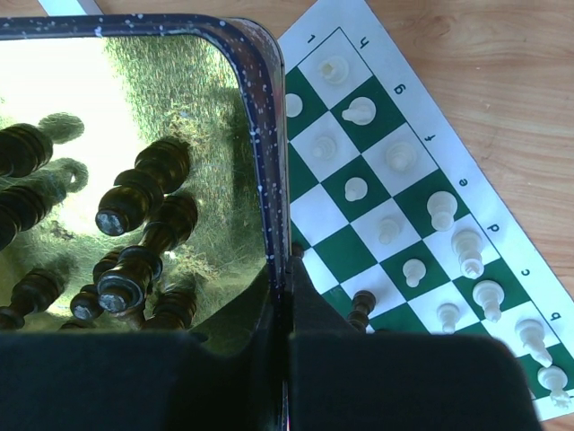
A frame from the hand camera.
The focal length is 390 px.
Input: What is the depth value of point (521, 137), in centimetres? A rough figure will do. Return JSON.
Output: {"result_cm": 23}
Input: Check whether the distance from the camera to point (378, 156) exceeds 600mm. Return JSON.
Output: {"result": false}
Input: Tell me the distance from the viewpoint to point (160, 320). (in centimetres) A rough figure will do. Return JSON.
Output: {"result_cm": 15}
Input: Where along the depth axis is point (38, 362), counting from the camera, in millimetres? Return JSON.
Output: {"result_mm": 33}
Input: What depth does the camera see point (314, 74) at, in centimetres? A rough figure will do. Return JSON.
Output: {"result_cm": 26}
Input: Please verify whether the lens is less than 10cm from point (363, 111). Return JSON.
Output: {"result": false}
